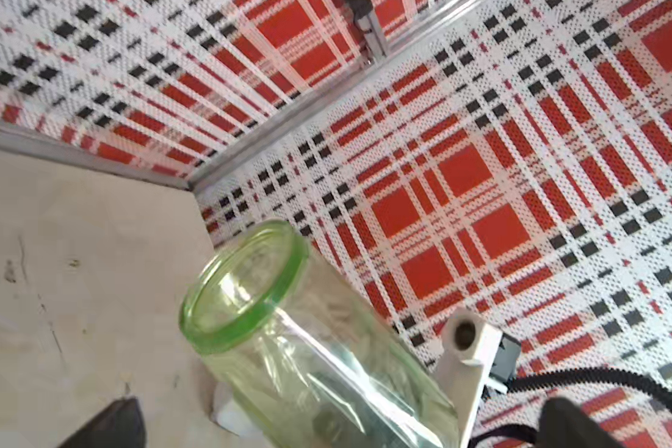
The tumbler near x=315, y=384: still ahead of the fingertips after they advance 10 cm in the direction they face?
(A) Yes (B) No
B

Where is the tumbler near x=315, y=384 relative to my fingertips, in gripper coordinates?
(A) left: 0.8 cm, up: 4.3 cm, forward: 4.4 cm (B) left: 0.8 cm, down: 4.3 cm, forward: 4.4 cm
B

